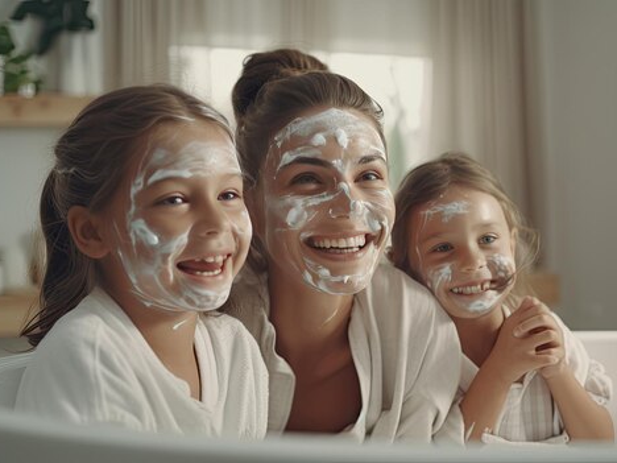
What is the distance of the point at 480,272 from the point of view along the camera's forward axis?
3.17 feet

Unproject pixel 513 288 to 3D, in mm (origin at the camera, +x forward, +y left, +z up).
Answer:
(1093, -249, -69)

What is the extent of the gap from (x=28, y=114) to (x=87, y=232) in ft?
7.79

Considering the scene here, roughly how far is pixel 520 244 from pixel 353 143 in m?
0.31

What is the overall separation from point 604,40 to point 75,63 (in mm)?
2286

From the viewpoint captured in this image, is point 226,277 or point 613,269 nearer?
point 226,277

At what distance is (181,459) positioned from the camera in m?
0.46

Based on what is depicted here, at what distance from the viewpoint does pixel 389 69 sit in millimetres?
4062

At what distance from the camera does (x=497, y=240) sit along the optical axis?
998mm

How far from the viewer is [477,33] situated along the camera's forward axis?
4.16 meters

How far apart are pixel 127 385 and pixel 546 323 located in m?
0.47

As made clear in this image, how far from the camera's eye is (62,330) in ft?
2.25

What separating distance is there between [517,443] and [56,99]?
7.98 ft

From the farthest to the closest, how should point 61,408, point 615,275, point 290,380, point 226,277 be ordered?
point 615,275
point 290,380
point 226,277
point 61,408

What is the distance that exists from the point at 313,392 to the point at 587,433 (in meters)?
0.34

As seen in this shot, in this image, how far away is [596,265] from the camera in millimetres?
4059

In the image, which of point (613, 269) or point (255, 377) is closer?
point (255, 377)

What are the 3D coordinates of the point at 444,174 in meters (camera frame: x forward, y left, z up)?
(1.01, -0.15, 0.06)

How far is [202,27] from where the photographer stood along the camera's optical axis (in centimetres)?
372

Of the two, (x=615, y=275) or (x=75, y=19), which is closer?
(x=75, y=19)

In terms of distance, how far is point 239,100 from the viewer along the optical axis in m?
1.03

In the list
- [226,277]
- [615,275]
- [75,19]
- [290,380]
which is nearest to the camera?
[226,277]

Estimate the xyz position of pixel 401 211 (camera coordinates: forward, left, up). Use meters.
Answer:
(1.04, -0.11, 0.02)
